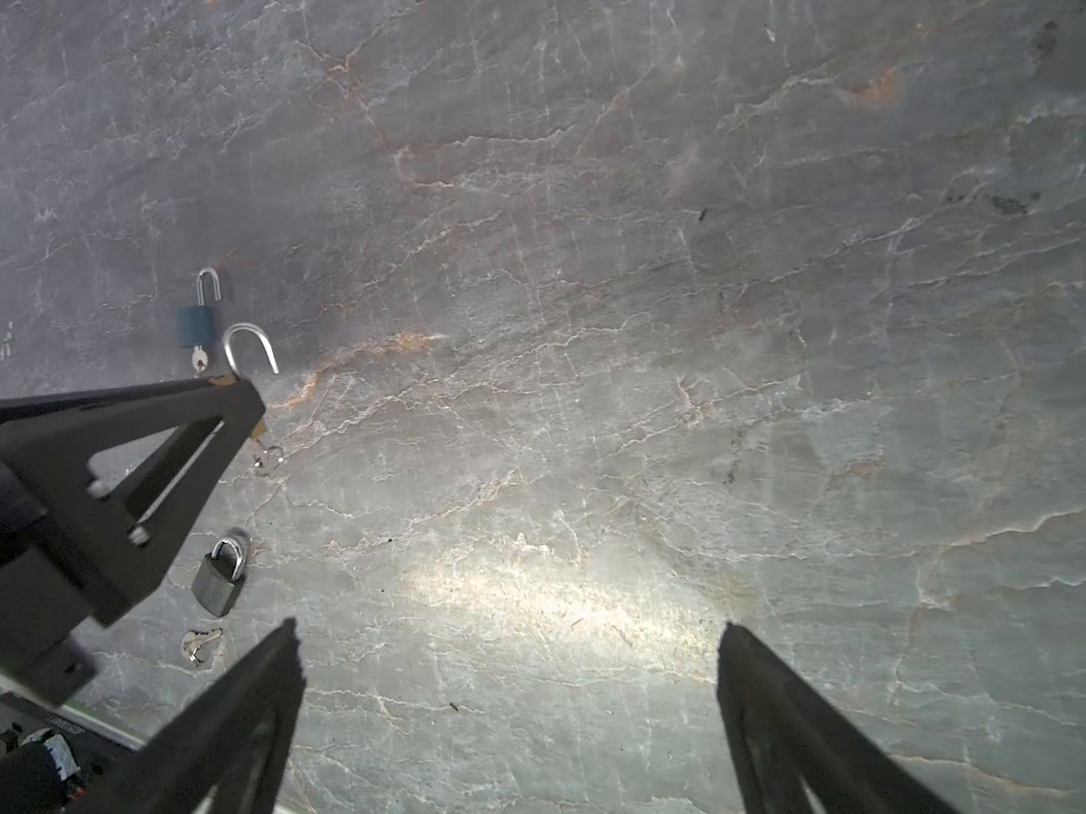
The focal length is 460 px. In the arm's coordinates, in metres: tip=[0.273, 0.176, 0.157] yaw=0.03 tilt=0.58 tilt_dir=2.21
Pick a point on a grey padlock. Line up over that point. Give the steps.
Grey padlock: pixel (218, 580)
Where the gripper would land: (605, 498)
Gap right in the picture ~ -0.257 m
Gap up in the picture ~ -0.068 m
Picture right, in the arm's axes = (cos(yaw), sin(yaw)) = (cos(0.03), sin(0.03)) = (1.000, 0.030)
Picture up, in the arm's axes = (-sin(yaw), cos(yaw)) = (-0.030, 1.000)
Move = gap right * picture right + gap up * picture up = -0.257 * (1.000, 0.030) + (-0.068) * (-0.030, 1.000) = (-0.255, -0.076) m
New position = tip + move = (0.273, 0.176) + (-0.255, -0.076) = (0.018, 0.100) m
Length of the move = sqrt((-0.255)**2 + (-0.076)**2) = 0.266 m
Lined up already (within 0.02 m)? 0.266 >= 0.02, so no
